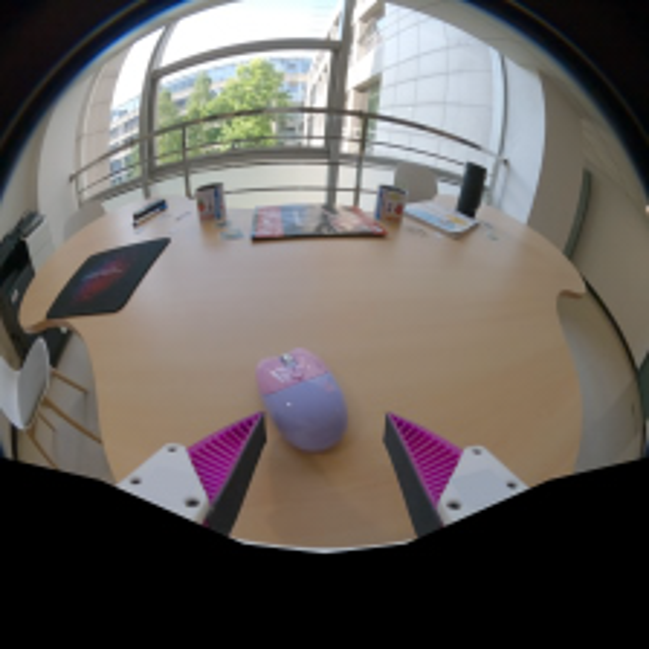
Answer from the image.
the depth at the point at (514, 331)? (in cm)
31.7 cm
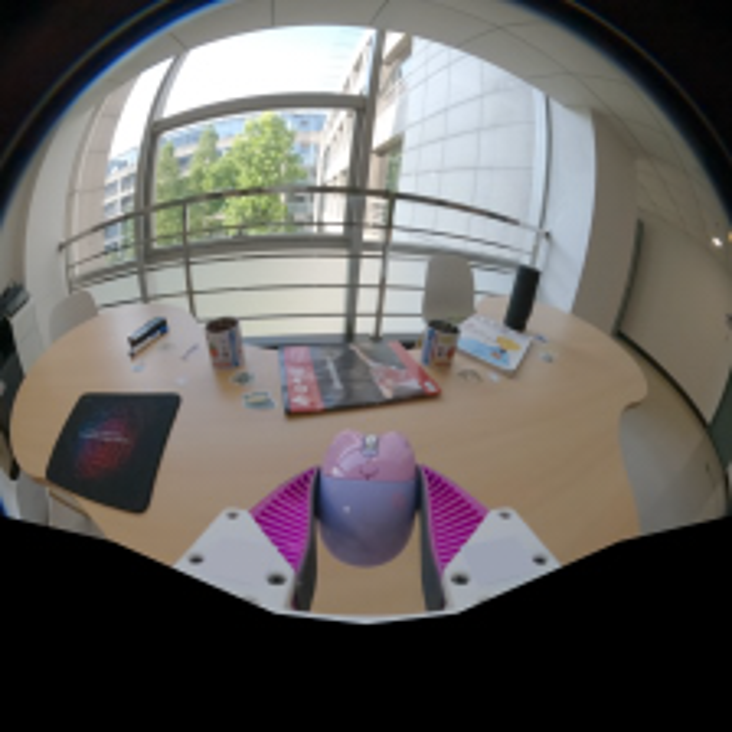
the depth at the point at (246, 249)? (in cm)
161.2 cm
